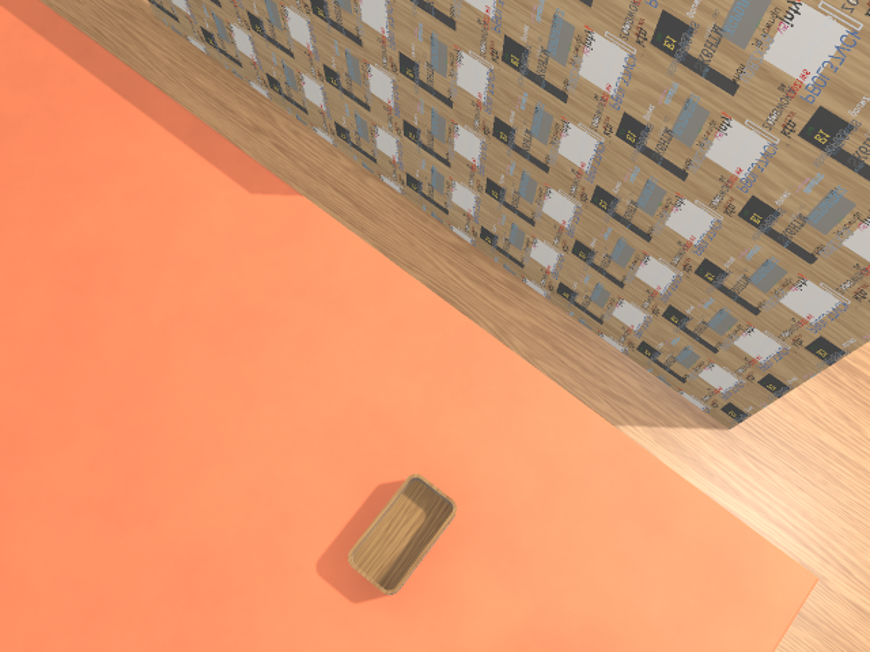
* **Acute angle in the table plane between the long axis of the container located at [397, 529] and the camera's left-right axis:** 52°
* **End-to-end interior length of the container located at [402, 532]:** 7.2 centimeters
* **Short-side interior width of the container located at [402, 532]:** 3.7 centimeters
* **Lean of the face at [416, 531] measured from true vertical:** 90°
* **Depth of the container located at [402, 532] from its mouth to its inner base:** 1.4 centimeters
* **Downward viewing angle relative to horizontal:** 71°
